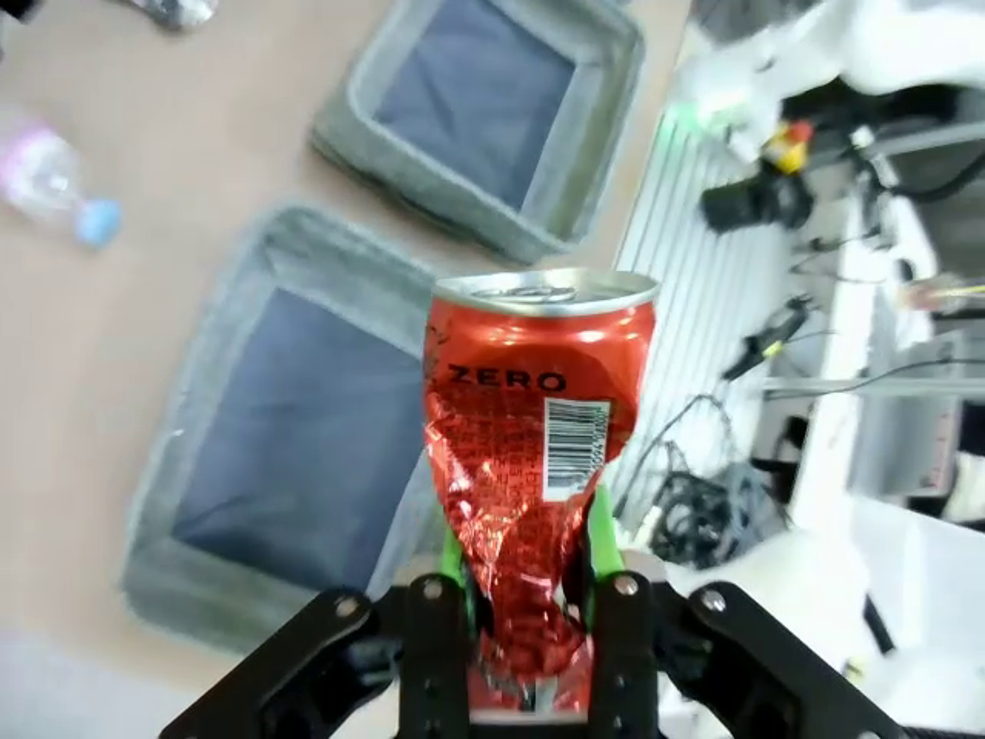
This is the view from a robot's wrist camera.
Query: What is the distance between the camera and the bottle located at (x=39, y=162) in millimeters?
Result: 248 millimetres
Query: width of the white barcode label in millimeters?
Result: 12 millimetres
